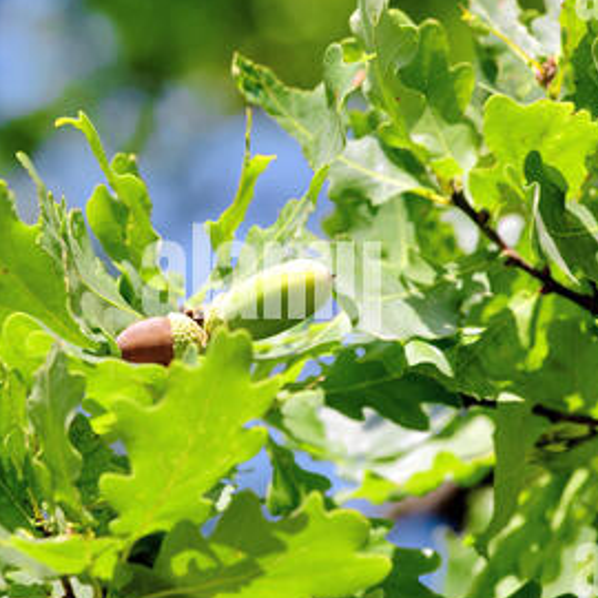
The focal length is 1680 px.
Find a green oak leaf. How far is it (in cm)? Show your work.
Pixel: (269, 561)
Edges: (156, 570), (386, 557)
Apparent size = sqrt((386 - 156)**2 + (570 - 557)**2) = 230 px
Physical size ~ 4.5 cm
Depth = focal length * physical size / apparent size = 1680 * 4.5 / 230 = 32.9 cm
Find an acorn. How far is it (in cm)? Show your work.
Pixel: (273, 300)
Edges: (207, 324), (333, 277)
Apparent size = sqrt((333 - 207)**2 + (324 - 277)**2) = 134 px
Physical size ~ 3.0 cm
Depth = focal length * physical size / apparent size = 1680 * 3.0 / 134 = 37.6 cm
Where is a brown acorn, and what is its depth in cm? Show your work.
Pixel: (160, 339)
Edges: (120, 346), (202, 331)
Apparent size = sqrt((202 - 120)**2 + (346 - 331)**2) = 83 px
Physical size ~ 1.8 cm
Depth = focal length * physical size / apparent size = 1680 * 1.8 / 83 = 36.4 cm
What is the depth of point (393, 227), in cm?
43.8
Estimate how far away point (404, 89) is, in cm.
40.5
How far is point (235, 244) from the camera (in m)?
0.396
